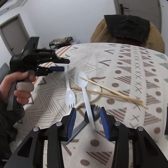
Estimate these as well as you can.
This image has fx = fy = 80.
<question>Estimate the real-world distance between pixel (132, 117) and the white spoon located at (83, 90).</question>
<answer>roughly 12.4 centimetres</answer>
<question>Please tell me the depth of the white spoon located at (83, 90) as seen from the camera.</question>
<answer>Depth: 18.8 centimetres.</answer>
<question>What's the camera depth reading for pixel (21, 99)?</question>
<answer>14.9 centimetres, roughly.</answer>
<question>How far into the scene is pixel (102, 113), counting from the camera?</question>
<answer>Around 10.6 centimetres.</answer>
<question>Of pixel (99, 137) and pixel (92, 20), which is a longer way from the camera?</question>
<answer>My answer is pixel (92, 20).</answer>
